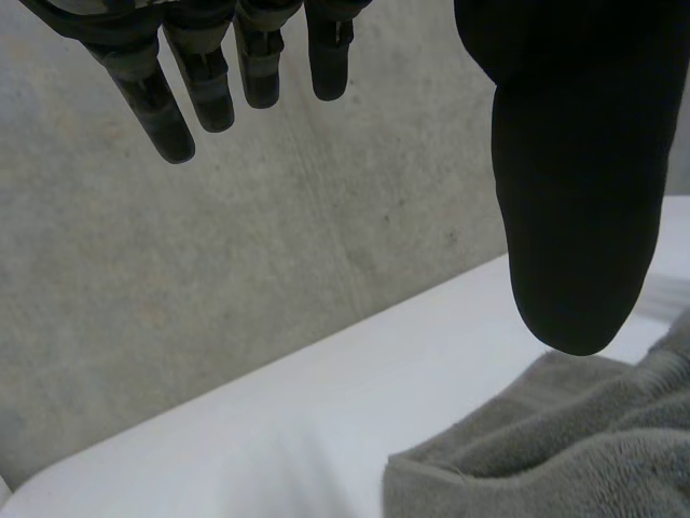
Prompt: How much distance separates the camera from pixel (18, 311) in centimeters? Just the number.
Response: 57.4

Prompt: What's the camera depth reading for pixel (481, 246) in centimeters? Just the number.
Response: 81.0

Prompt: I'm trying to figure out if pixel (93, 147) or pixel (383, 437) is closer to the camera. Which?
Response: pixel (383, 437)

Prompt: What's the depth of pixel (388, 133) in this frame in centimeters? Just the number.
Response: 71.7

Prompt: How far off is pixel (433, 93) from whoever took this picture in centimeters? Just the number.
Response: 73.4

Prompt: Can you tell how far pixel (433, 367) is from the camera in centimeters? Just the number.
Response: 54.0

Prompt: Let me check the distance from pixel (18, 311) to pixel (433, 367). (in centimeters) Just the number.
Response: 56.5

